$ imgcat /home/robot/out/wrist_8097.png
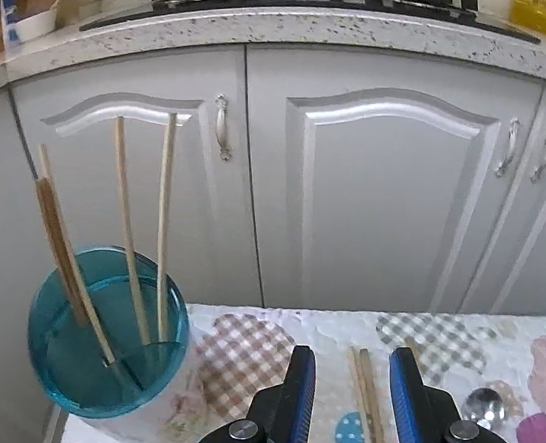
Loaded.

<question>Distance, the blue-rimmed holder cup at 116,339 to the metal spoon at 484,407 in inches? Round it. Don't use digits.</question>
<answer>Twelve inches.</answer>
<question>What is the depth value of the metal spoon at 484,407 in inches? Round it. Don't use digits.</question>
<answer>Ten inches.</answer>
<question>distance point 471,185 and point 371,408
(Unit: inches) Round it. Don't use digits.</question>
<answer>Seventeen inches.</answer>
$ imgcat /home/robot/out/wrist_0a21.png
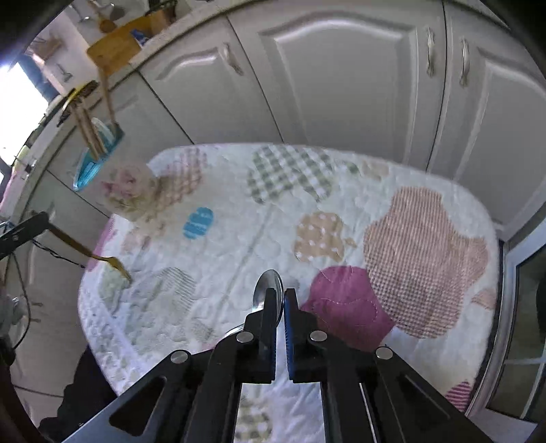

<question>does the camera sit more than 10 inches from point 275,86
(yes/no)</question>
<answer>Yes.</answer>
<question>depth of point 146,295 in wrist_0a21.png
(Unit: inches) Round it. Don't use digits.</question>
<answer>Eight inches.</answer>
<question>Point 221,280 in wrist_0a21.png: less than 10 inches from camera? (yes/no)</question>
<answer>Yes.</answer>
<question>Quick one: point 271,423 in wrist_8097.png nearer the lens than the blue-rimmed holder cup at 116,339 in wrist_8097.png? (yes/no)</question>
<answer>Yes.</answer>
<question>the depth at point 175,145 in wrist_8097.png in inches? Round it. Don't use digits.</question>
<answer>Twenty-four inches.</answer>
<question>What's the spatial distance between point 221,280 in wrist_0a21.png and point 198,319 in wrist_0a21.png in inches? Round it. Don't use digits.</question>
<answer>Two inches.</answer>
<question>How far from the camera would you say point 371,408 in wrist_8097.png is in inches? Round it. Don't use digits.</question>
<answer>Eleven inches.</answer>
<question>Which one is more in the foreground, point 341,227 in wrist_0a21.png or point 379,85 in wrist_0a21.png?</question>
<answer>Point 341,227 in wrist_0a21.png.</answer>
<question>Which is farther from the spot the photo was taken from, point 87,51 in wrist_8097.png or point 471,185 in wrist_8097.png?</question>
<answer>Point 471,185 in wrist_8097.png.</answer>
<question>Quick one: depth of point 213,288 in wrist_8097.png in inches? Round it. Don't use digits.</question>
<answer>Thirty-two inches.</answer>
